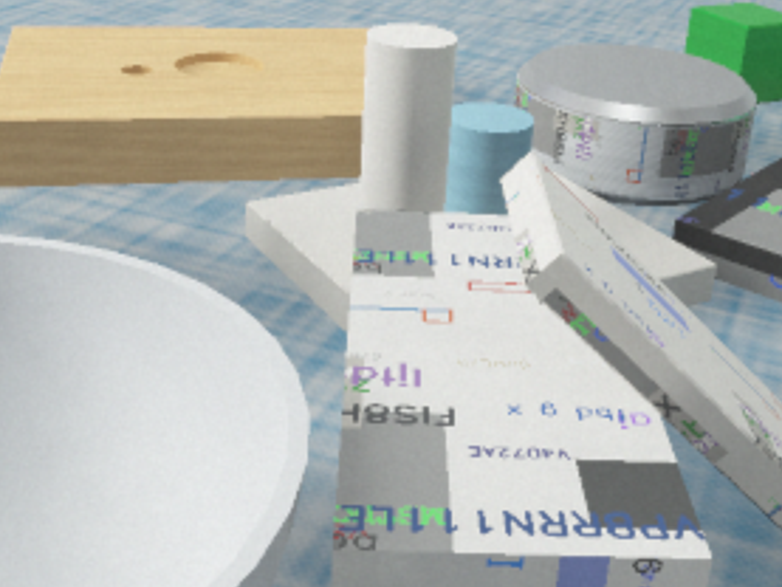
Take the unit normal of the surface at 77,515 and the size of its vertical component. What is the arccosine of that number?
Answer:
43 degrees
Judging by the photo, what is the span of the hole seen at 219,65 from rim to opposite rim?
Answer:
1.3 inches
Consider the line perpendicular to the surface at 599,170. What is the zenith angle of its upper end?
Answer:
90 degrees
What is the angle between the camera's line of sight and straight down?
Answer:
63 degrees
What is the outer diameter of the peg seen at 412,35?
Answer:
0.9 inches
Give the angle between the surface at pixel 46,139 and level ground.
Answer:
90 degrees
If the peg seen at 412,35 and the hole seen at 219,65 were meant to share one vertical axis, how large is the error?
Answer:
5.9 inches
